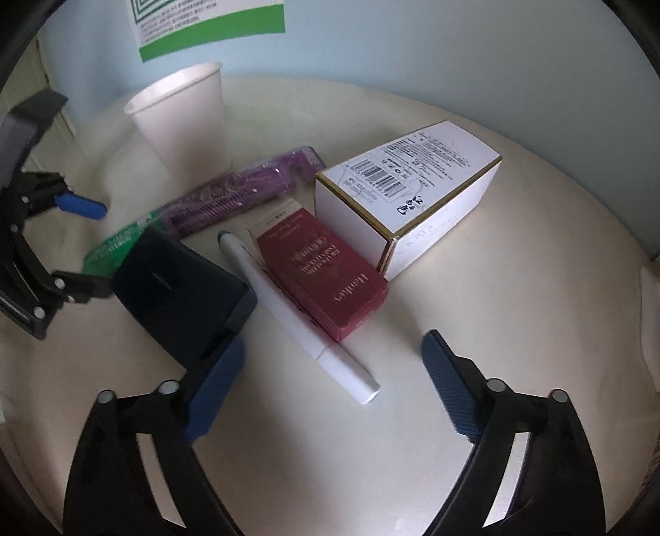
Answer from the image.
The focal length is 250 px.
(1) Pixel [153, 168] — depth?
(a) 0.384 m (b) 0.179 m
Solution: (b)
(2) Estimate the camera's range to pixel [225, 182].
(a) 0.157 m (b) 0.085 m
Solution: (a)
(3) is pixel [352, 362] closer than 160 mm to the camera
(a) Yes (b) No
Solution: (a)
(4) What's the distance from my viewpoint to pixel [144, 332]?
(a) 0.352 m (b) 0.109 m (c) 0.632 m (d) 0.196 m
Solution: (b)
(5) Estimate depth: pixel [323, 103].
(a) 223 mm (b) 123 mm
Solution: (a)
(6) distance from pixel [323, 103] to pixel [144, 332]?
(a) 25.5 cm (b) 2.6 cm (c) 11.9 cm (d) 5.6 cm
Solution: (a)
